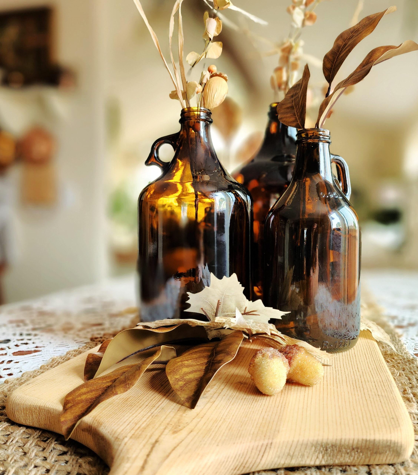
Operator: The amber glass jug at [314, 250] is less than 300 mm from camera, true? True or false?
Robot: false
Operator: Estimate the distance that separates the cream paper maple leaf at [228, 302] and the dried magnolia leaf at [106, 389].
Robot: 151 mm
Operator: How far apart are the amber glass jug at [314, 250] and pixel [327, 333] in real space, point to point?
Robot: 83 mm
